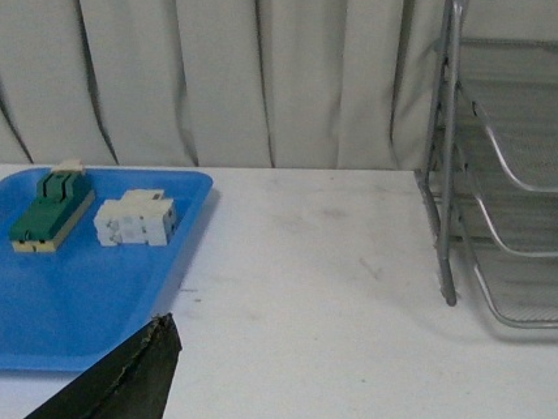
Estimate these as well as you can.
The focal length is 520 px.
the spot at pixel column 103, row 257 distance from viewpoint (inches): 22.8
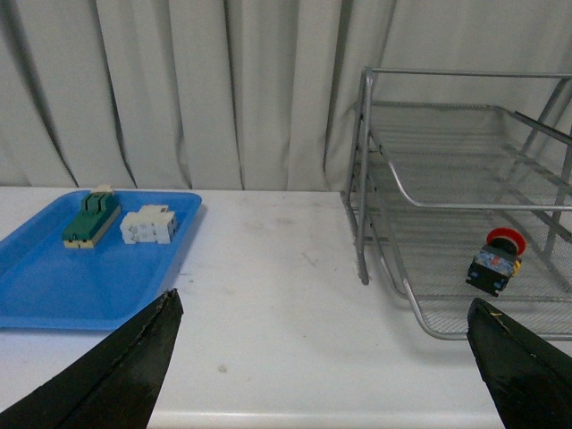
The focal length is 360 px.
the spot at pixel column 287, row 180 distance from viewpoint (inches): 28.7
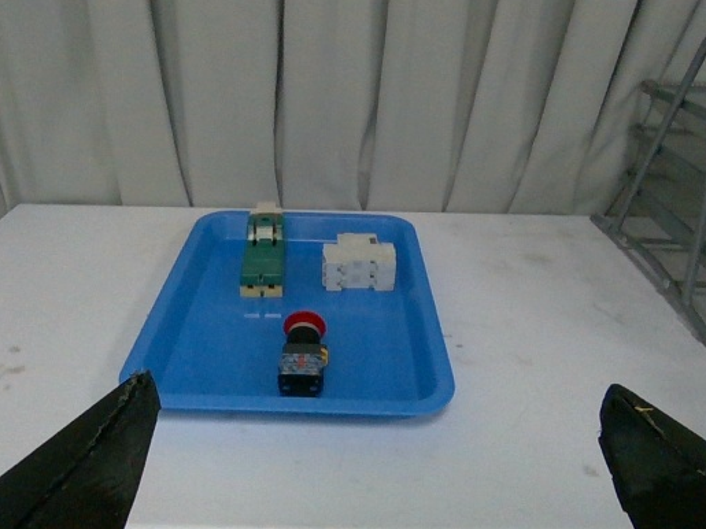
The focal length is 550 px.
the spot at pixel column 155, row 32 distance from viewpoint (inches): 23.5
